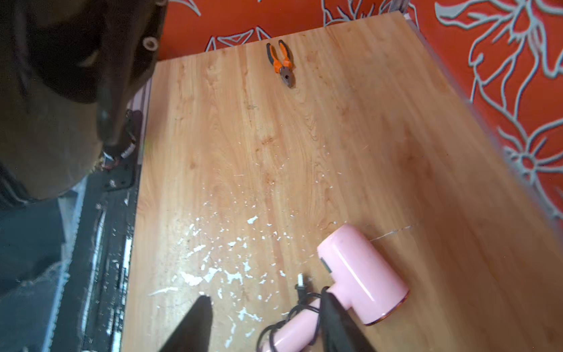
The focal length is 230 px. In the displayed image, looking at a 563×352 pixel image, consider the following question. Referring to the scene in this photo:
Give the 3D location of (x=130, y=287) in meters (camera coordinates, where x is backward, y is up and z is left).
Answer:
(-0.371, -0.179, 0.261)

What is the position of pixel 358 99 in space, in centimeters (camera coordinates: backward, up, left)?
(-52.9, 16.3, -17.3)

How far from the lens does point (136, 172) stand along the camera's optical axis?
0.472 m

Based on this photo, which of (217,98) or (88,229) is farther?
(217,98)

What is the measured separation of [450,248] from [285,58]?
1.664 feet

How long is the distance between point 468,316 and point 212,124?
55.5 cm

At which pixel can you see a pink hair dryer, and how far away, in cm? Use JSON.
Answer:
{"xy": [363, 270], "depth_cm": 31.0}

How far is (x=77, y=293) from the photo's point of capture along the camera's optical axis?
0.370 meters

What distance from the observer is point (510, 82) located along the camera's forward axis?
451 mm

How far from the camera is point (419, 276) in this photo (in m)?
0.369

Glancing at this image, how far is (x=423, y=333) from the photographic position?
33.6 cm

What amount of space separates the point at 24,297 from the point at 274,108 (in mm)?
583

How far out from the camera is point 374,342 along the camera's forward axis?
33.3cm

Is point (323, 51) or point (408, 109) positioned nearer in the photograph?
point (408, 109)

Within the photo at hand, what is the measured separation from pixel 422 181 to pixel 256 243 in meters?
0.325

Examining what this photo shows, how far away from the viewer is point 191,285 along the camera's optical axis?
0.371 meters

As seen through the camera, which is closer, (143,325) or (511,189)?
(143,325)

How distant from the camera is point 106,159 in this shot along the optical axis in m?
0.473
